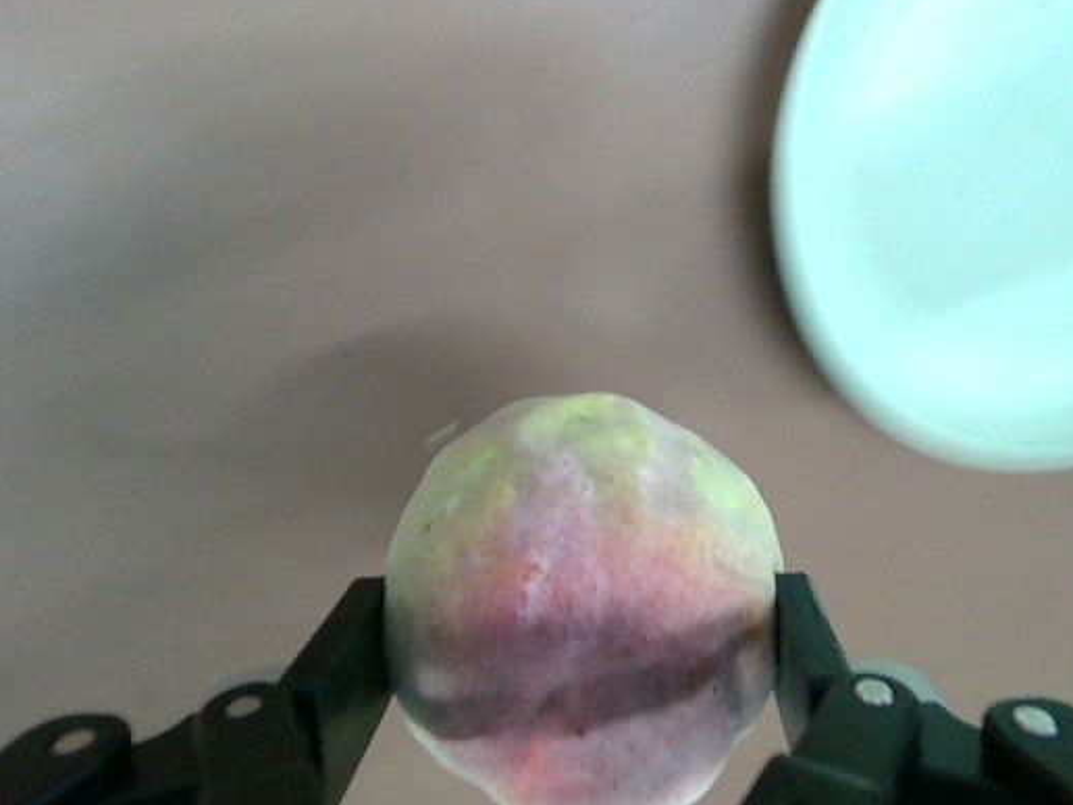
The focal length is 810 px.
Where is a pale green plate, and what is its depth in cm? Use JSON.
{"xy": [1034, 167], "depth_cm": 27.3}
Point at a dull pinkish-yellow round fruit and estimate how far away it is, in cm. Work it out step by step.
Location: (585, 558)
Endpoints: (387, 600), (772, 600)
Span in pixels = 772 - 387 = 385 px
Real span ≈ 6.5 cm
Distance from the camera = focal length * real span / span in pixels = 810 * 6.5 / 385 = 13.7 cm
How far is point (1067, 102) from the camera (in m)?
0.27
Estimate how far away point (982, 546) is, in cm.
33.1
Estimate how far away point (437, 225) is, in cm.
25.2
